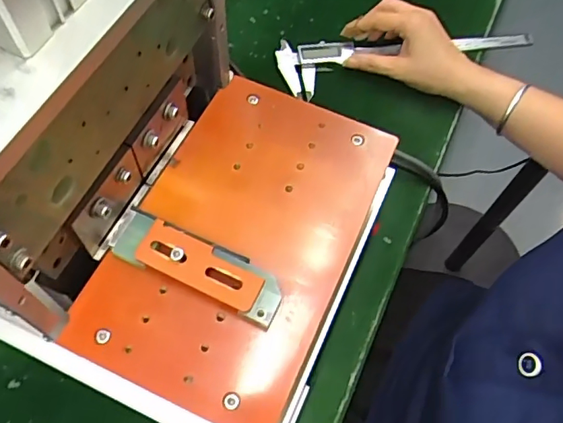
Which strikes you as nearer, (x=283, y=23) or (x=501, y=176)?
(x=283, y=23)

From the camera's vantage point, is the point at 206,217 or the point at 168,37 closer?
the point at 168,37

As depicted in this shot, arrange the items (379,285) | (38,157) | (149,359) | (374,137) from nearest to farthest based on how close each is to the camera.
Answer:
(38,157), (149,359), (374,137), (379,285)

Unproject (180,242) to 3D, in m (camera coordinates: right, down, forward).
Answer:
(-0.062, 0.019, 0.324)

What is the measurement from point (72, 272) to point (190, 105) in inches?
5.82

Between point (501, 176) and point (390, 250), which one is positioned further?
point (501, 176)

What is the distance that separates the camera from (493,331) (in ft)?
0.991

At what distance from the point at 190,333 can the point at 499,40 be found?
0.493 m

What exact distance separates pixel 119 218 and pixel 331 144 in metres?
0.158

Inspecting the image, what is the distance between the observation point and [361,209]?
365 mm

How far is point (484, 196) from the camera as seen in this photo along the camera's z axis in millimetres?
1082

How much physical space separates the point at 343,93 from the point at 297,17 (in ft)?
0.414

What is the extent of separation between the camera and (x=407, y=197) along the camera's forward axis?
0.494 meters

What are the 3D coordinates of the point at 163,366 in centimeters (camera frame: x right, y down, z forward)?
(-6.9, 9.0, 30.6)

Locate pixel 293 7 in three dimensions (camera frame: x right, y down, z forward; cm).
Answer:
(1.4, -23.8, 60.8)

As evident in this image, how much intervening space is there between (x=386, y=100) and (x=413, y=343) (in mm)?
256

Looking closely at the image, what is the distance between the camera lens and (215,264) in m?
0.320

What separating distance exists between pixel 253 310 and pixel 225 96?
0.169 m

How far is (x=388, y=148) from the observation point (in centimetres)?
38.3

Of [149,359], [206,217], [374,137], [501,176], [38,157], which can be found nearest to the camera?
[38,157]

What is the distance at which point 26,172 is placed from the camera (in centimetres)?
23.5

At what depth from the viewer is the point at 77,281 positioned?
1.190ft

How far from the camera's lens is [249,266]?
323 mm
